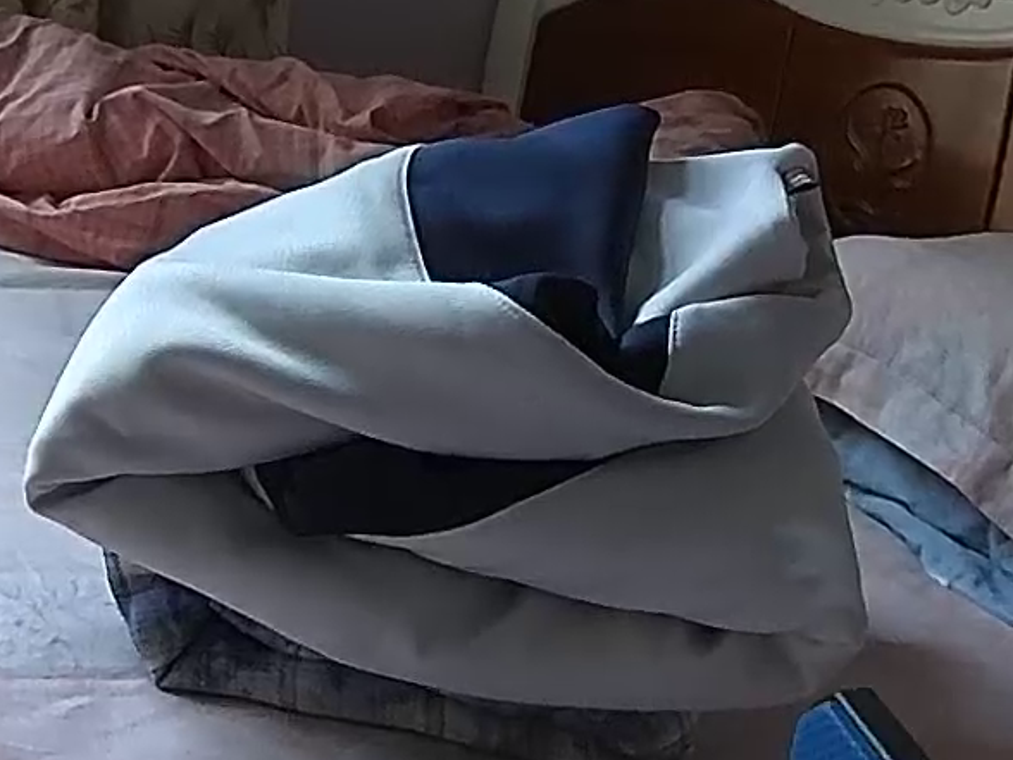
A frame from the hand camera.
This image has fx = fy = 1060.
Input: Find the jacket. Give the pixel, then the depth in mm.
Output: [478, 416], 249 mm
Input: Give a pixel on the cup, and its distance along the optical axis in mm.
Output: Not in frame
